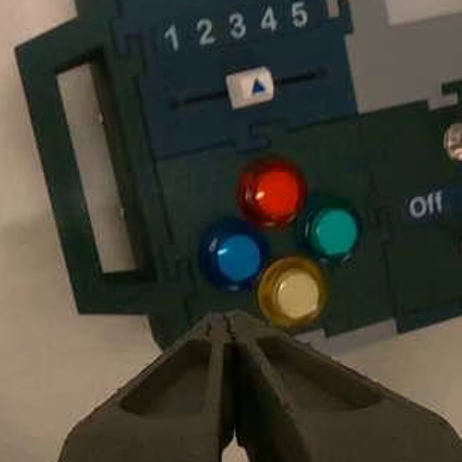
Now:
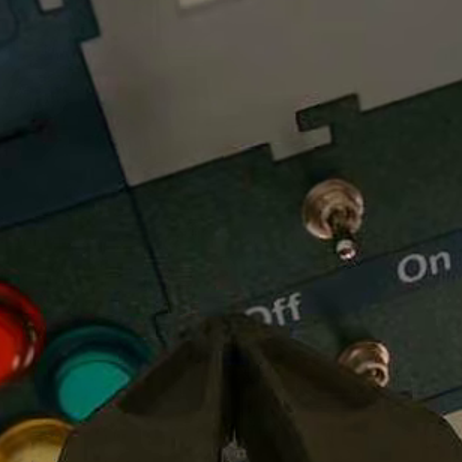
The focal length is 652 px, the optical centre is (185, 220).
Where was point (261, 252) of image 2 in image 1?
[422, 163]
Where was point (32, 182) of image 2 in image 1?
[312, 104]
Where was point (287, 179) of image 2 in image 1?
[436, 120]
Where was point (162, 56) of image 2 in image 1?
[380, 46]
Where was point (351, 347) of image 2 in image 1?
out of view
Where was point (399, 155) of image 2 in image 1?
out of view
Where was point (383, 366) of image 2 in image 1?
out of view
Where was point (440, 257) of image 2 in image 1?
out of view
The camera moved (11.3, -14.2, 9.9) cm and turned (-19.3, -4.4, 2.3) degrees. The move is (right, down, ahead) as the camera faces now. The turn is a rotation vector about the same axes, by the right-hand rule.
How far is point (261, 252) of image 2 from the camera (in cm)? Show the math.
Match in image 1: (422, 163)
Lens distortion: small
Corrected for the turn = (422, 163) rotated by (19.3, 4.4, -2.3) degrees = (500, -93)
Shift in y = -93 - 252 = -345 px
Pixels from centre = -93 - 220 = -313 px
Depth = (focal length × move down - pixels from centre × move ahead) / shift = (652 × (-14.2) - (-313) × 9.9) / (-345) = (-9258.4 - (-3098.7)) / (-345) = -6159.7 / (-345) = 17.9 cm
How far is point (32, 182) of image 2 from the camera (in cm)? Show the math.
Match in image 1: (312, 104)
Lens distortion: small
Corrected for the turn = (312, 104) rotated by (19.3, 4.4, -2.3) degrees = (376, -160)
Shift in x = 376 - 32 = 344 px
Pixels from centre = 376 - 185 = 191 px
Depth = (focal length × move right - pixels from centre × move ahead) / shift = (652 × 11.3 - 191 × 9.9) / 344 = (7367.6 - 1890.9) / 344 = 5476.7 / 344 = 15.9 cm
